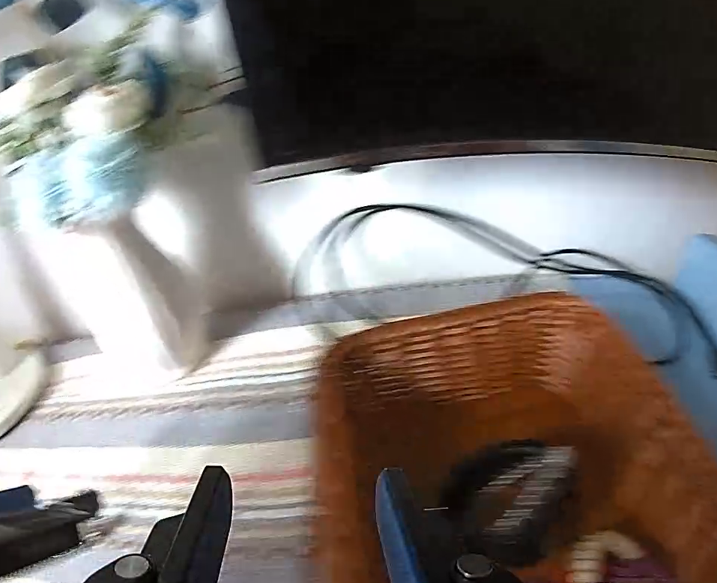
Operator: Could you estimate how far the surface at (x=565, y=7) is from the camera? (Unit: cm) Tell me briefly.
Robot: Depth: 22.2 centimetres.
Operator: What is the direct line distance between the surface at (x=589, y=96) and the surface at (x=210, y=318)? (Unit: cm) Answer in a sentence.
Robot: It's about 38.4 centimetres.
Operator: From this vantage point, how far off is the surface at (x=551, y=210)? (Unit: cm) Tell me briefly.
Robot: 40.2 centimetres or so.
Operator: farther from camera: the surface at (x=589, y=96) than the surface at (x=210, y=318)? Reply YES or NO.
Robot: NO
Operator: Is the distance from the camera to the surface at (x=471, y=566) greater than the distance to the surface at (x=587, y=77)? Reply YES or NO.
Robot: NO
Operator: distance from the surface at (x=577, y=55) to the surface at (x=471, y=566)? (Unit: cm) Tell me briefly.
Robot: Around 28.2 centimetres.
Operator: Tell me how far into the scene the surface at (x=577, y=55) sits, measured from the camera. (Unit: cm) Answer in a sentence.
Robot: It's 23.7 centimetres away.
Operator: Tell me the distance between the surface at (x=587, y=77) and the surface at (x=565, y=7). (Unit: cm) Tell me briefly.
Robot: roughly 4.6 centimetres
